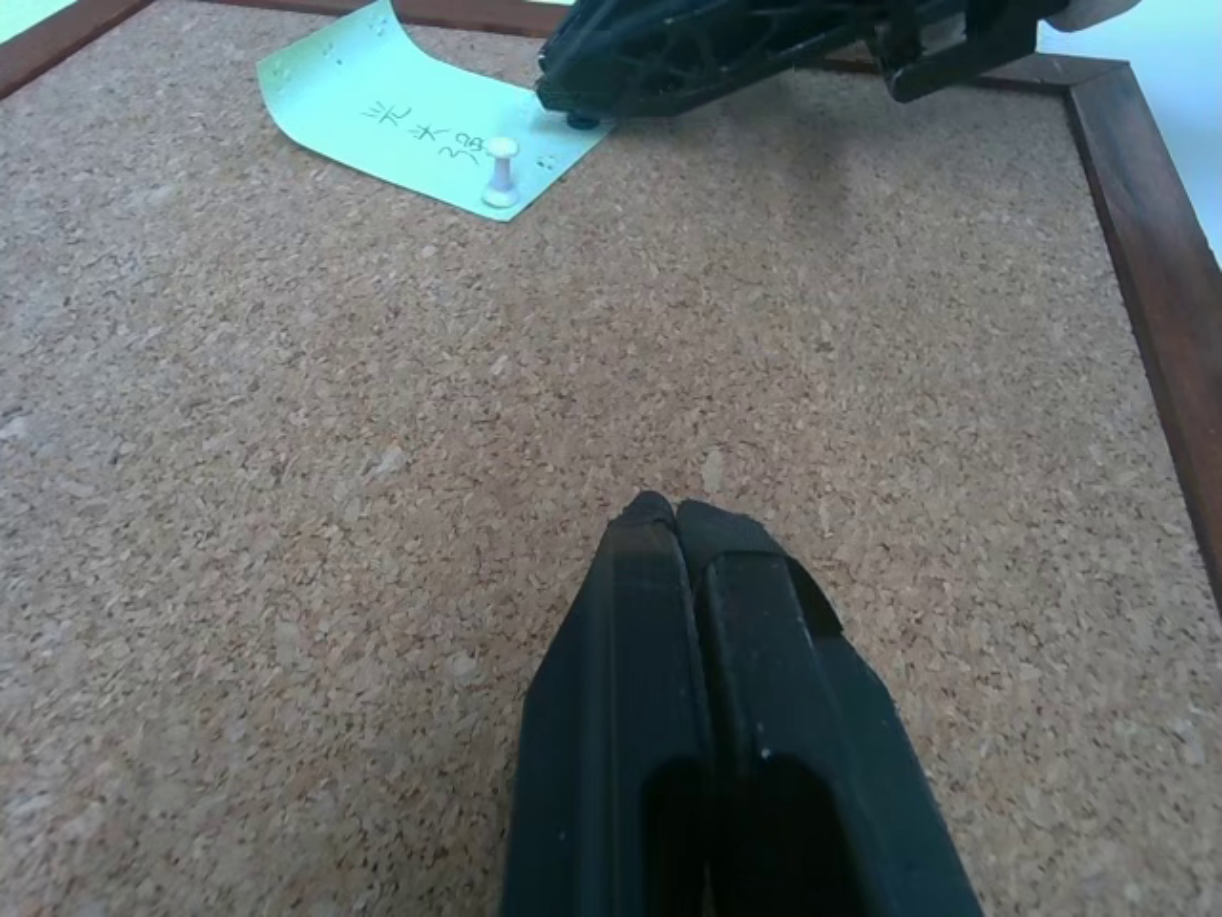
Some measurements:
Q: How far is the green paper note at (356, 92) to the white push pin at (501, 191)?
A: 0.060 metres.
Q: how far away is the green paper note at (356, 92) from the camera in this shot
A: 0.185 metres.
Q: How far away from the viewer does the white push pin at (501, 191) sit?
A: 0.157 metres.
